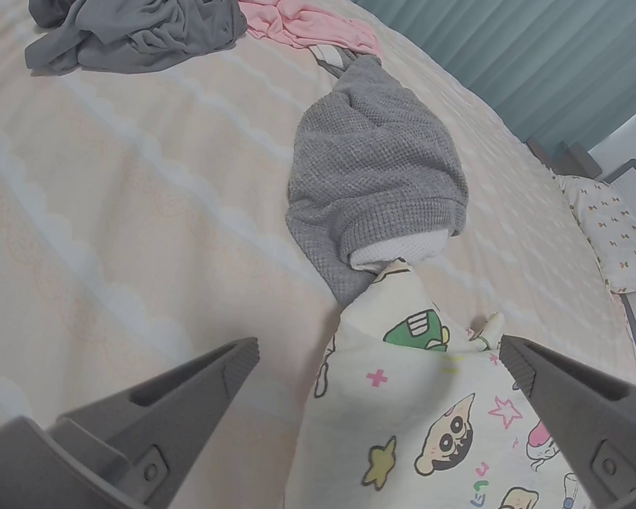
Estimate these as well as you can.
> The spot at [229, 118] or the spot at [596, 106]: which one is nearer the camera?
The spot at [229, 118].
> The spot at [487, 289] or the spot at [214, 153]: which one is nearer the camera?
The spot at [214, 153].
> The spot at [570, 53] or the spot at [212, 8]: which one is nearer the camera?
The spot at [212, 8].
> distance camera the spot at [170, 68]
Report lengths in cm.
About 18.9 cm.
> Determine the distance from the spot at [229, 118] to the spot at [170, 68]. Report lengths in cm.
About 8.6 cm.
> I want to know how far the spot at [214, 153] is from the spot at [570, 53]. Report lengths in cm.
About 170.0 cm.
